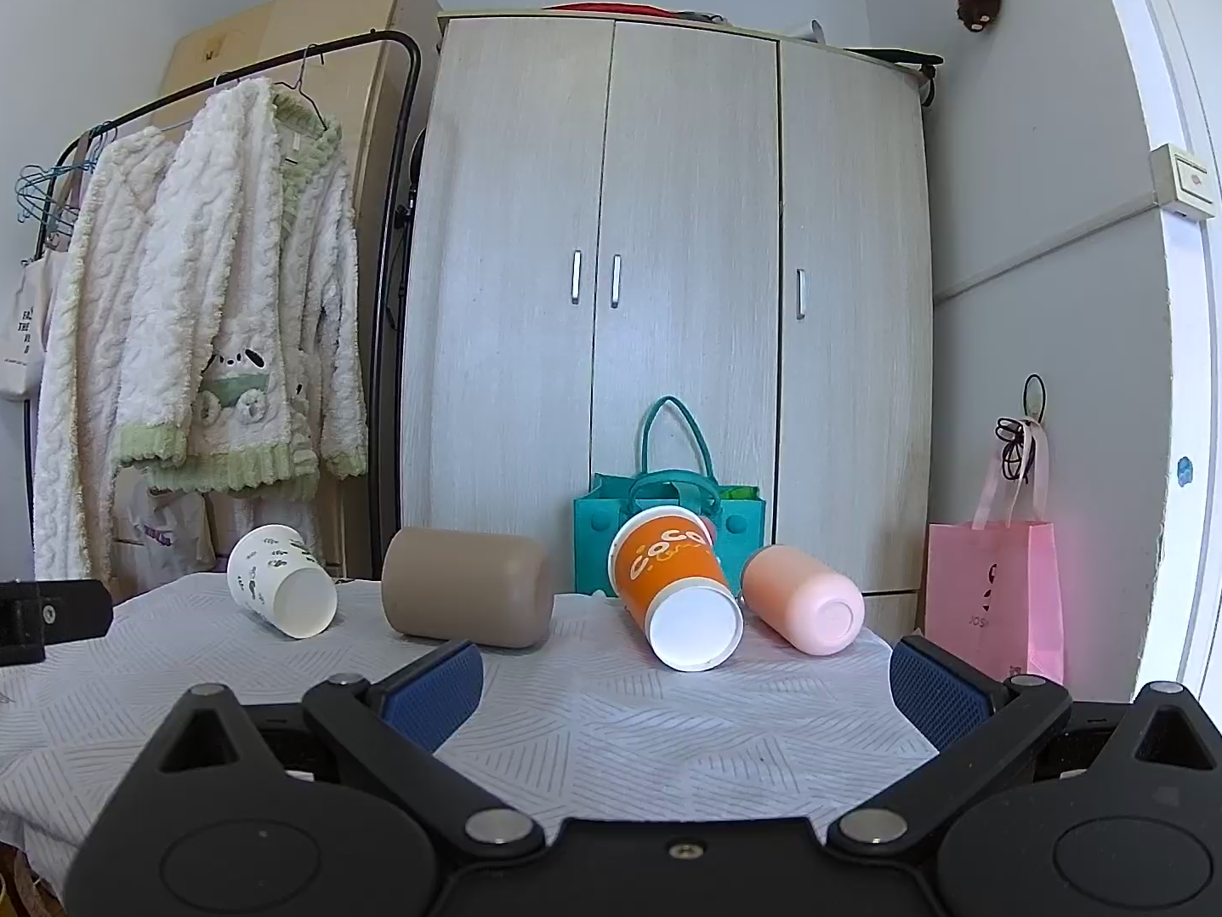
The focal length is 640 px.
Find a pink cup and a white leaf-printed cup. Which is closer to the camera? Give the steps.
Pink cup: pixel (810, 604), depth: about 42.0 cm
White leaf-printed cup: pixel (276, 577), depth: about 36.6 cm
Depths: 36.6 < 42.0
Closer to the camera: white leaf-printed cup
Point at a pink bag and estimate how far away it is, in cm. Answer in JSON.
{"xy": [995, 607], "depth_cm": 90.8}
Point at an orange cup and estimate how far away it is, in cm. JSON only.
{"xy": [668, 581], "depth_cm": 40.4}
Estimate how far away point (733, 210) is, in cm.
114.7
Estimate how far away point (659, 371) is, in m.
1.16
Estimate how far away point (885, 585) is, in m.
1.30
